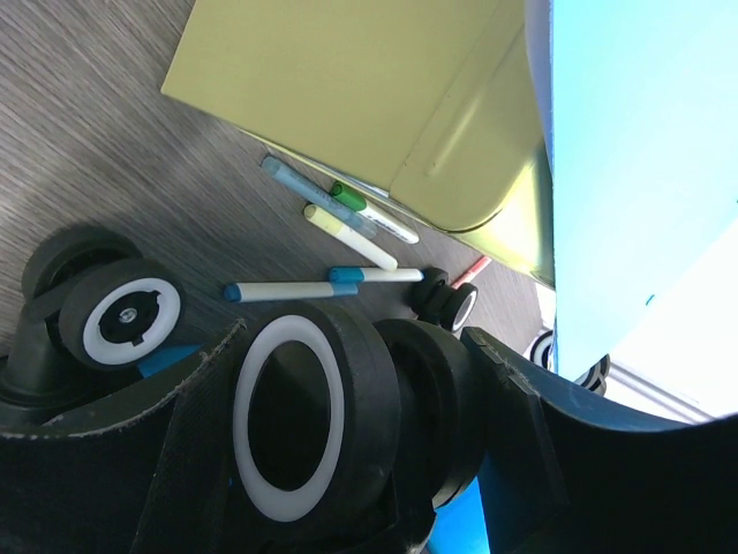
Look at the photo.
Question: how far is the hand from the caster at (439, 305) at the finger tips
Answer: The fingertips are 13.0 inches from the caster at (439, 305).

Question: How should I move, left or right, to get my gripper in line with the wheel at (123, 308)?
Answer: Easy: left.

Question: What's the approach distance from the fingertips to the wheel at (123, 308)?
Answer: That'd be 1.6 inches.

